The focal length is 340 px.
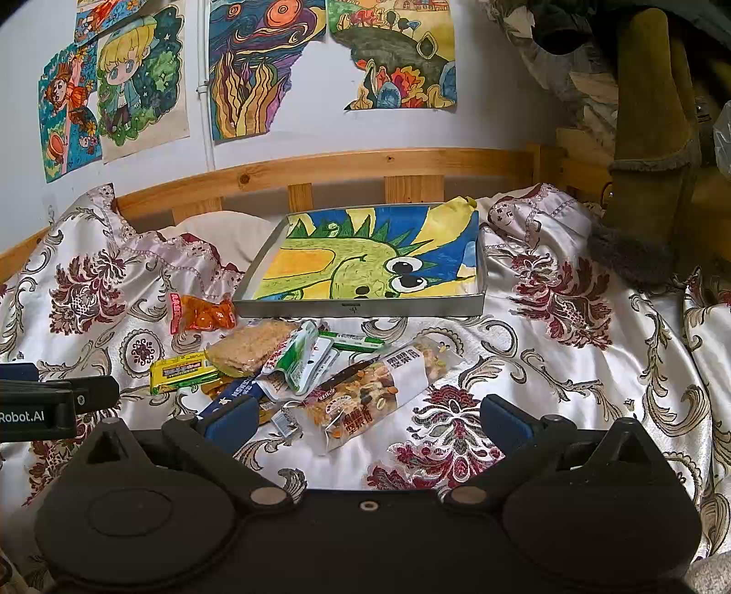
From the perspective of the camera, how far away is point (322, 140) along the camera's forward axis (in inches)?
25.11

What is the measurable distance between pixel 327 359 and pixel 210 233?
391 mm

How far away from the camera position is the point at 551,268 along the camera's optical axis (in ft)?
1.349

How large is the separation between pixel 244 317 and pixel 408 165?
41.1cm

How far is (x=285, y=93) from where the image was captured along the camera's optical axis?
58.0 cm

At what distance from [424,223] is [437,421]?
406mm

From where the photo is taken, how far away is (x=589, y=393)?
0.266m

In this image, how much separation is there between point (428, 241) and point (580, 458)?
0.506m

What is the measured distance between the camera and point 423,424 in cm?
26.2

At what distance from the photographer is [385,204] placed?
596mm

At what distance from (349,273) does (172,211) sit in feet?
1.399

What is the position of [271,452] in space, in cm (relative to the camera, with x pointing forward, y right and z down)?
(26.1, -8.2, 11.5)

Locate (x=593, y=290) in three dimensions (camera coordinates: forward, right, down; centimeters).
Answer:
(37.0, 28.8, -3.0)

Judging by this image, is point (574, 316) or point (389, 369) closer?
point (389, 369)

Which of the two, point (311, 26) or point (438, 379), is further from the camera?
point (311, 26)

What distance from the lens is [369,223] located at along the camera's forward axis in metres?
0.602

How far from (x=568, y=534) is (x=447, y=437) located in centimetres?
22.7

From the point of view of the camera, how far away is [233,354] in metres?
0.361

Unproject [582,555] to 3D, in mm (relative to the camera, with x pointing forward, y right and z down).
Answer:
(34, 32, 36)

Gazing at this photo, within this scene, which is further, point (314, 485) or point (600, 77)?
point (600, 77)

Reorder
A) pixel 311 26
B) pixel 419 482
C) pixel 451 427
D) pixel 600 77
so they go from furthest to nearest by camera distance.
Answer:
pixel 311 26 > pixel 600 77 > pixel 451 427 > pixel 419 482

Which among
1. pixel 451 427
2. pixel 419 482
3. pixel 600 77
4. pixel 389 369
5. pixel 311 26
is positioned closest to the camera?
pixel 419 482

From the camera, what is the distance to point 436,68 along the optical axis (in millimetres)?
569
